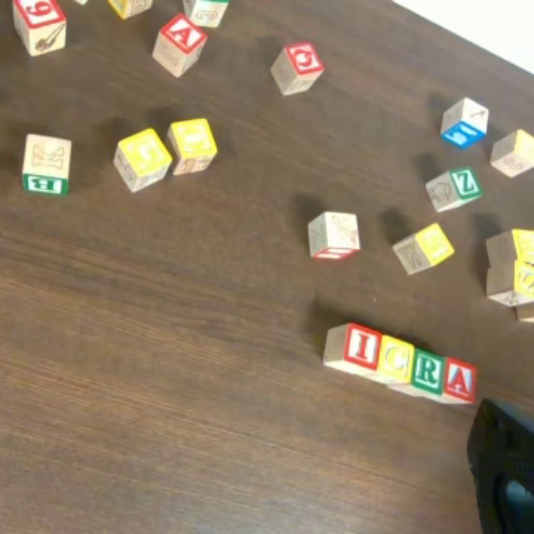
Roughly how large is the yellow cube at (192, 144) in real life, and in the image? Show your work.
True span: about 4.0 cm
Edge pixels: (188, 120), (197, 171)
Span in pixels = sqrt((197 - 188)^2 + (171 - 120)^2) = 52 px
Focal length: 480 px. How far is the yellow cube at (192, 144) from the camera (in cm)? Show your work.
Distance = focal length * true span / span in pixels = 480 * 4.0 / 52 = 36.9 cm
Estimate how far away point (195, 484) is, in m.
0.332
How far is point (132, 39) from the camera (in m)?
0.415
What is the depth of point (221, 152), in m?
0.410
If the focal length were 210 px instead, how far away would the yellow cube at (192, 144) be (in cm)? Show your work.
Distance = focal length * true span / span in pixels = 210 * 4.0 / 52 = 16.2 cm
